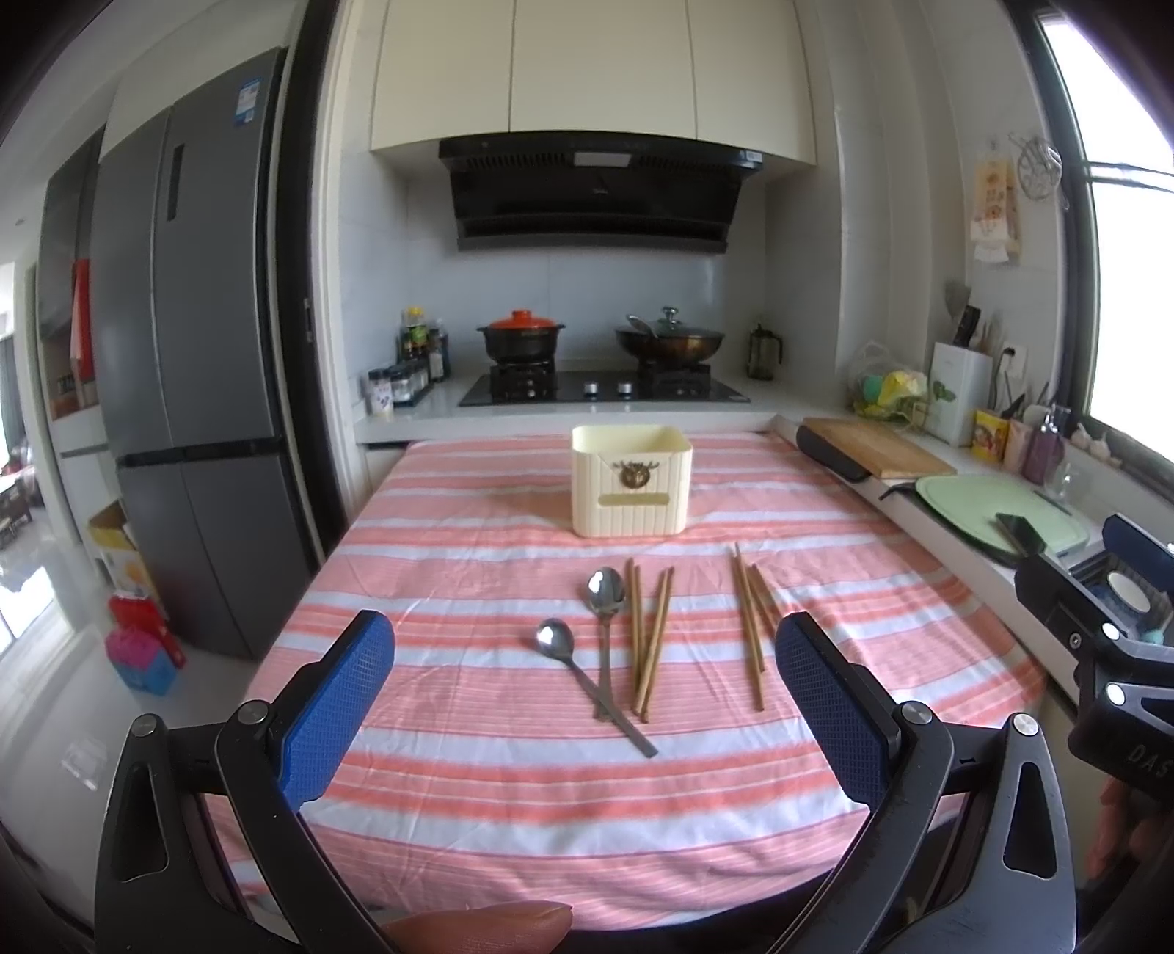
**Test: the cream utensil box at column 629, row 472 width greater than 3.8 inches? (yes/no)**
yes

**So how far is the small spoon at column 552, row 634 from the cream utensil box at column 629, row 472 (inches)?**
about 9.8 inches

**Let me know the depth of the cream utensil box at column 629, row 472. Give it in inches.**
about 23.2 inches

